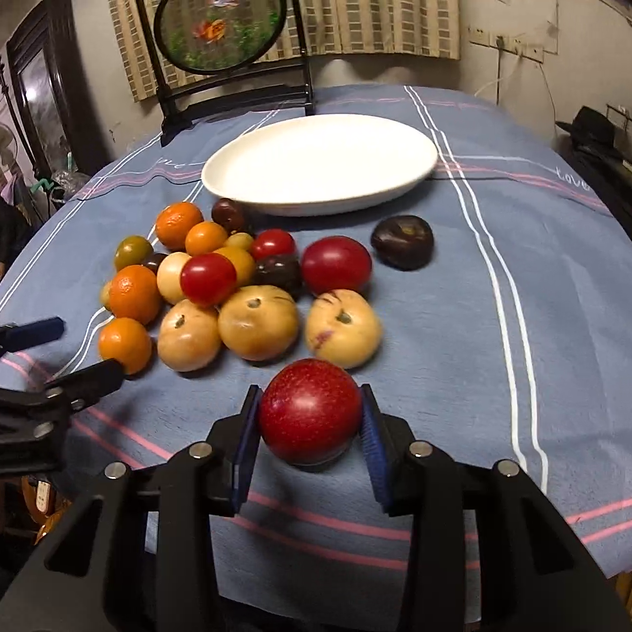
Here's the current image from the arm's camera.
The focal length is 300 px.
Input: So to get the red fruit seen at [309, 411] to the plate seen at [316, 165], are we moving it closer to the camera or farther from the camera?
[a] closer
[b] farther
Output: b
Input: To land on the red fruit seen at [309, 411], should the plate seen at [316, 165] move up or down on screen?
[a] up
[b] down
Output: b
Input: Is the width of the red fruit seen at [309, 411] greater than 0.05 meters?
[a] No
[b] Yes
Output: a
